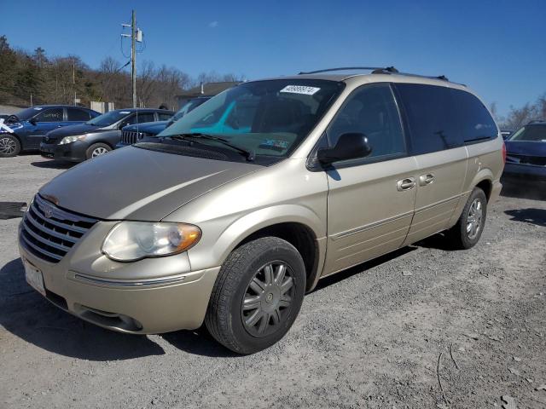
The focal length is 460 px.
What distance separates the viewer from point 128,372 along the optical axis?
2.77 meters

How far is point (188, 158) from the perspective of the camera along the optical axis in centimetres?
322

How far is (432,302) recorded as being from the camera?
13.0 feet

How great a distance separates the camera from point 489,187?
18.0ft

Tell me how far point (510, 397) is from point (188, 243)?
205cm

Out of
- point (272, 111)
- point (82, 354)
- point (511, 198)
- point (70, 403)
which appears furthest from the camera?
point (511, 198)

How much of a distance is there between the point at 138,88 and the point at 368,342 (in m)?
52.7

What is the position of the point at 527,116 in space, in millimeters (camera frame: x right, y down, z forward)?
(18505, -6416, 33719)

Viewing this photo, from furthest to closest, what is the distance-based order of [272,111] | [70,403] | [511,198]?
[511,198]
[272,111]
[70,403]

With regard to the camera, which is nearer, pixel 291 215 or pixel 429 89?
pixel 291 215

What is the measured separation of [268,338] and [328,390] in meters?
0.54

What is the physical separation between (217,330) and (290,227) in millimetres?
848

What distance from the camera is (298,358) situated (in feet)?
9.84

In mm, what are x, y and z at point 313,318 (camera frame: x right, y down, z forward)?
(310, 872, 3555)

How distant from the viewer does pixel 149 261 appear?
2477mm

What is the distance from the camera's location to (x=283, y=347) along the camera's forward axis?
3.13 m

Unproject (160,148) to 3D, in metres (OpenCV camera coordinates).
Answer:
(-0.86, -0.43, 3.56)

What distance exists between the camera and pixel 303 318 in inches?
140

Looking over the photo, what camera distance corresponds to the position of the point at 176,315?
8.55 ft

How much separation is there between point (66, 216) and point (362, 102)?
2317 mm

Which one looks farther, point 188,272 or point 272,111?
point 272,111

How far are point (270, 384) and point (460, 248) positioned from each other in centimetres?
347

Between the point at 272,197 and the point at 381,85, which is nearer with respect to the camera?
the point at 272,197
